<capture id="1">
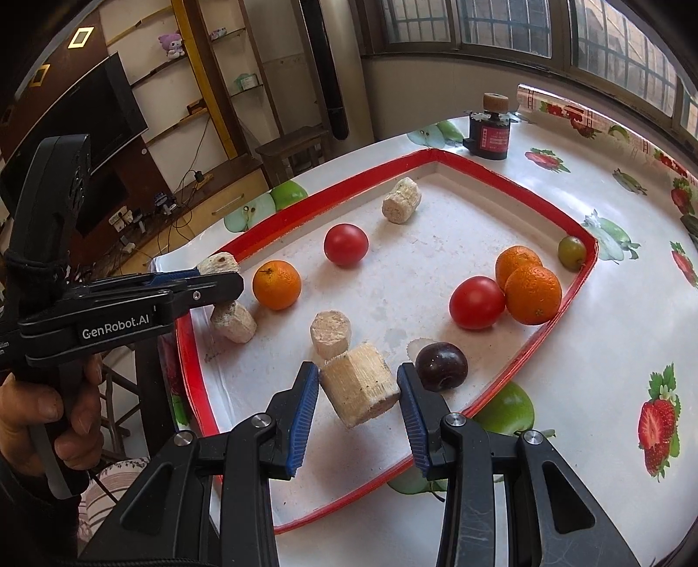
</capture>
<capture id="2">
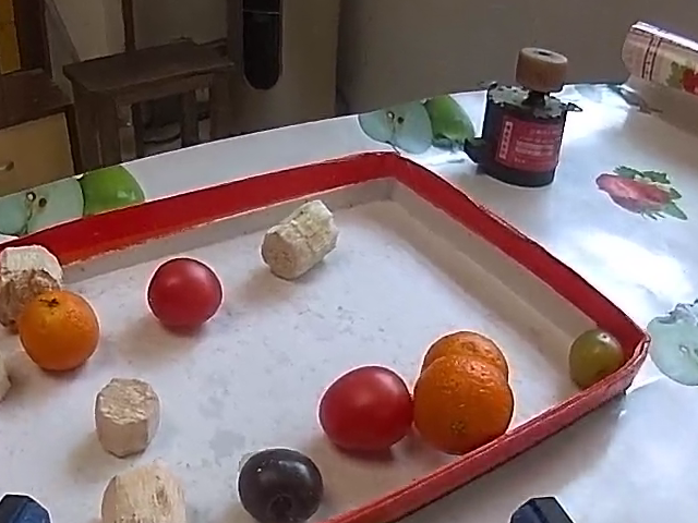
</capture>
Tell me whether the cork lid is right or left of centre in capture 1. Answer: right
